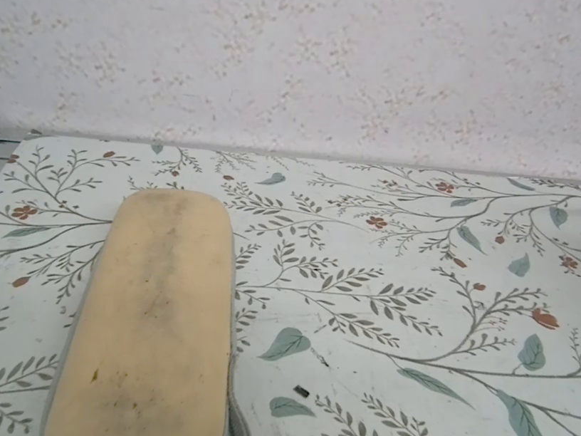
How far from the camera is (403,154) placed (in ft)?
1.630

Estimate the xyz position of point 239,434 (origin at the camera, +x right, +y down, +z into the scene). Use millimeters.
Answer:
(-22, 84, 190)

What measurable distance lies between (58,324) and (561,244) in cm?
36.6

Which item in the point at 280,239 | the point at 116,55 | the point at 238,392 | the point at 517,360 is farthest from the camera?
the point at 116,55

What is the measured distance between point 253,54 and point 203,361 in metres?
0.303

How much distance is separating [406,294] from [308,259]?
6.8 cm

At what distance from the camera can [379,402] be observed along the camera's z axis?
0.244 m

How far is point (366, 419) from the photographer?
235 mm

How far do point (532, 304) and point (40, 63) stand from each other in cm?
43.5

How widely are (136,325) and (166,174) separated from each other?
19.9 cm

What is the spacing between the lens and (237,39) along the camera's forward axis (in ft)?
1.400

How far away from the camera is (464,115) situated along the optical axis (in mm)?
483

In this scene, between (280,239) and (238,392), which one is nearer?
(238,392)

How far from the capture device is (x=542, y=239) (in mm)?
389

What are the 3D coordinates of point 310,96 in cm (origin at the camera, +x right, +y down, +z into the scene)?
(1.5, -10.5, 46.0)

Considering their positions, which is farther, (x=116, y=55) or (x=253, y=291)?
(x=116, y=55)

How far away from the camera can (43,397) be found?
0.220m

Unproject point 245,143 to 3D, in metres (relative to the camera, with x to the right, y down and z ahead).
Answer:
(-0.048, -0.067, 0.476)

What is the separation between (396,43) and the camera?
44.1 cm

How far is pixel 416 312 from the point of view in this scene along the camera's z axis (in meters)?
0.302

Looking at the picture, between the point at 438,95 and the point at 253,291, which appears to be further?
the point at 438,95

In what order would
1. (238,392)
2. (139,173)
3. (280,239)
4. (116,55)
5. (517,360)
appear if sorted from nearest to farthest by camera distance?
(238,392)
(517,360)
(280,239)
(139,173)
(116,55)

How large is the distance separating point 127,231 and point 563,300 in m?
0.287
